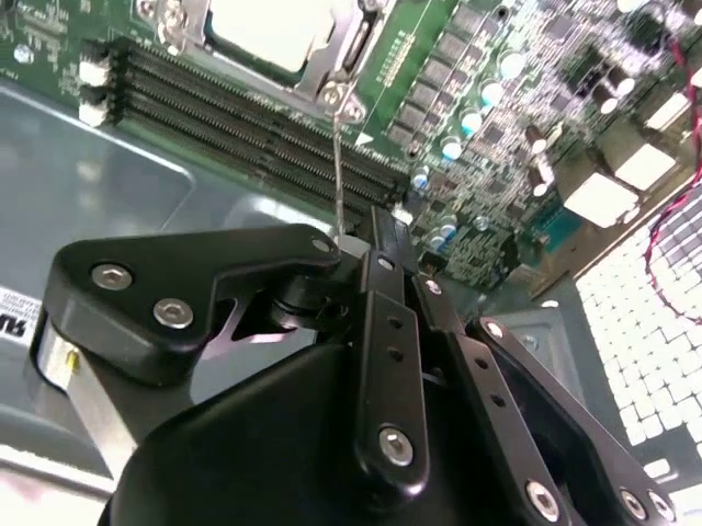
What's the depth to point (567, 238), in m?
0.204 m

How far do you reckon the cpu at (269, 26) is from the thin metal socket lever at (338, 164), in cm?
6.4 cm

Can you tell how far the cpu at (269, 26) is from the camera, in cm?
16.6 cm

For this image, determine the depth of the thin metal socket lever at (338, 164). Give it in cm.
20.4 cm

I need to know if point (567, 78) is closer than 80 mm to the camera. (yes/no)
No

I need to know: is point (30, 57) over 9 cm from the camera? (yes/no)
Yes

